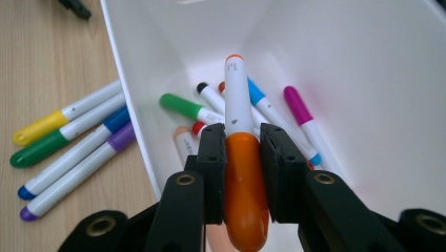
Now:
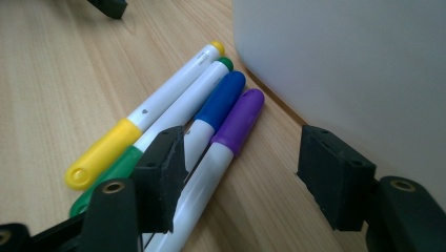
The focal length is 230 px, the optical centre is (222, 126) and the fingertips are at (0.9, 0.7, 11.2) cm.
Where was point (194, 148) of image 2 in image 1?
[93, 142]
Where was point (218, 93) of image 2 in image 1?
[122, 111]
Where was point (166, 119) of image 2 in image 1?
[85, 118]
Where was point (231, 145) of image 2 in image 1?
[115, 147]
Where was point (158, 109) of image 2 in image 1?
[82, 110]
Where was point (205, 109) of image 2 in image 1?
[110, 119]
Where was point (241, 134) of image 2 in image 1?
[124, 142]
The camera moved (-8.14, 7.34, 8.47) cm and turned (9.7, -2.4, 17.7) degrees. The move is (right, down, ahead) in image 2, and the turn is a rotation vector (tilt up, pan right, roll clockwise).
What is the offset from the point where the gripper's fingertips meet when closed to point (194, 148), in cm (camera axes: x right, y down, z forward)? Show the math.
In image 1: (93, 142)
Lens distortion: small
With the camera's turn undone = (93, 142) rotated by (-9.7, 2.4, -17.7) degrees = (117, 219)
Shift in x = 117 - 194 = -77 px
Pixels from centre = 117 - 222 = -105 px
Depth = (focal length × move right - pixels from centre × move ahead) / shift = (230 × (-8.14) - (-105) × 8.47) / (-77) = (-1872.2 - (-889.35)) / (-77) = -982.85 / (-77) = 12.8 cm
Right of the camera = (x - centre x) × depth / focal length = (194 - 222) × 12.8 / 230 = -1.6 cm
Down from the camera = (y - centre y) × depth / focal length = (148 - 126) × 12.8 / 230 = 1.2 cm
From the fingertips = (right, down, depth) - fingertips = (-1.6, 1.2, 12.8) - (0.9, 0.7, 11.2) = (-2.5, 0.5, 1.6) cm
Would closing now pinch that exact spot? maybe
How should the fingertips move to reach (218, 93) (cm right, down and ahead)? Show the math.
In image 1: (122, 111)
Lens distortion: small
With the camera's turn undone = (122, 111) rotated by (-9.7, 2.4, -17.7) degrees = (138, 179)
Shift in y = 179 - 93 = 86 px
Pixels from centre = 179 - 126 = 53 px
Depth = (focal length × move down - pixels from centre × move ahead) / shift = (230 × 7.34 - 53 × 8.47) / 86 = (1688.2 - 448.91) / 86 = 1239.29 / 86 = 14.4 cm
Right of the camera = (x - centre x) × depth / focal length = (218 - 222) × 14.4 / 230 = -0.3 cm
Down from the camera = (y - centre y) × depth / focal length = (93 - 126) × 14.4 / 230 = -2.1 cm
From the fingertips = (right, down, depth) - fingertips = (-0.3, -2.1, 14.4) - (0.9, 0.7, 11.2) = (-1.2, -2.8, 3.2) cm
Would closing now pinch that exact spot? no
